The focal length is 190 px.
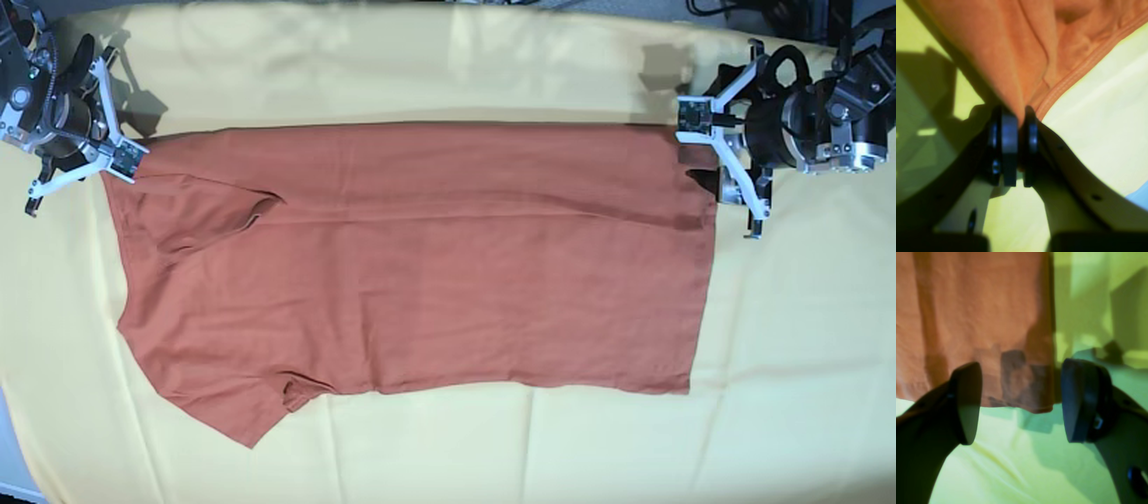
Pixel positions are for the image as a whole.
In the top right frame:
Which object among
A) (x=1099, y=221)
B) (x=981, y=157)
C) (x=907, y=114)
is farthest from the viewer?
(x=907, y=114)

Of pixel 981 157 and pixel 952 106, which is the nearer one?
pixel 981 157

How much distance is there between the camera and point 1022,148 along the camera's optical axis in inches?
3.85

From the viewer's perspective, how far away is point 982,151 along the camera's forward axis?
81 millimetres

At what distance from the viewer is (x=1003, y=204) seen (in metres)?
0.179

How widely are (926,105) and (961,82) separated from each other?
0.025 meters

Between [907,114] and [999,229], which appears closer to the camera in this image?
[907,114]

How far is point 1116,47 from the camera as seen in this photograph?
0.153m

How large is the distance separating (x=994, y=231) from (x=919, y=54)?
171 mm

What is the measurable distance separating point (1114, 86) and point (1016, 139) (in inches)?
4.91

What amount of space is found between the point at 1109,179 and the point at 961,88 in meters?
0.218

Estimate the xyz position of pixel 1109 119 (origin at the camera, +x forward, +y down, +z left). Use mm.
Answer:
(191, -7, -86)

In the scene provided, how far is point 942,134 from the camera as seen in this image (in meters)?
0.127

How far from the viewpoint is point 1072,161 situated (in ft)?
0.250

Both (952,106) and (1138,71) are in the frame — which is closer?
(952,106)

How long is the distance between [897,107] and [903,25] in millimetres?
44

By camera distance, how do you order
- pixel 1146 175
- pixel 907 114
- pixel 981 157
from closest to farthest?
1. pixel 981 157
2. pixel 907 114
3. pixel 1146 175

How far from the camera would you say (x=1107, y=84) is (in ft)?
0.552

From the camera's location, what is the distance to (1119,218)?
5.1 centimetres

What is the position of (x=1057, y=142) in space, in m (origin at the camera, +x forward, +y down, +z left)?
(0.088, 0.008, -0.016)

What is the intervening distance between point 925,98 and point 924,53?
0.026 metres

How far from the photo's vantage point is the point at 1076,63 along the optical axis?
13.4cm

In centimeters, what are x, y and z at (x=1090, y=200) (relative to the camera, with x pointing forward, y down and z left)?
(5.7, 2.2, -2.0)
